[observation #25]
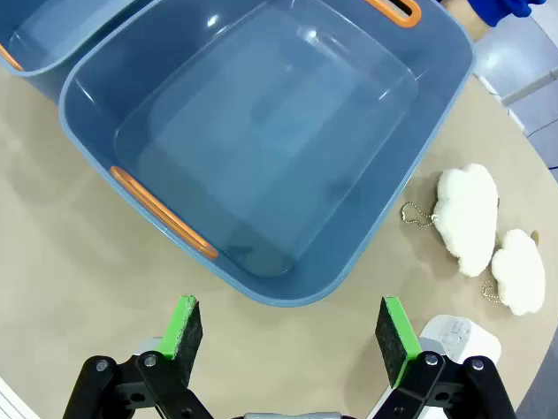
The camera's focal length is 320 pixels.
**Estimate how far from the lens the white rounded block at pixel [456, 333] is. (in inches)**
8.5 inches.

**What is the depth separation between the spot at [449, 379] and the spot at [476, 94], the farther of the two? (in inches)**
9.3 inches.

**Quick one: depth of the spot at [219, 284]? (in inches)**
9.5 inches.

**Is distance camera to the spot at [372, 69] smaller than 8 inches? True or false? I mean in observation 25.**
False.

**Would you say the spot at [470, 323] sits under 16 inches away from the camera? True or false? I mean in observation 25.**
True.

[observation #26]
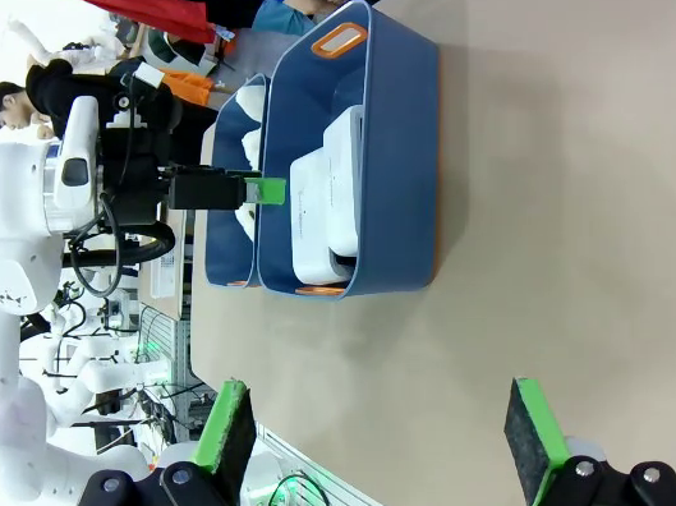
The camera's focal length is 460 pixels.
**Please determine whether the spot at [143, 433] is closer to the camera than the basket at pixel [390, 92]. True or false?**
False.

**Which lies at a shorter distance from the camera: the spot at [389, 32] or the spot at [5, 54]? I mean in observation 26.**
The spot at [389, 32].

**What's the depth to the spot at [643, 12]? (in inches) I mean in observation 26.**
9.8 inches.

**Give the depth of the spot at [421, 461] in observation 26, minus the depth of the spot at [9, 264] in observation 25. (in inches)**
8.0 inches.

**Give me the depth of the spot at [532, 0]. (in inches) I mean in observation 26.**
13.1 inches.

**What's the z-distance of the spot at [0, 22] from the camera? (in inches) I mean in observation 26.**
147.2 inches.

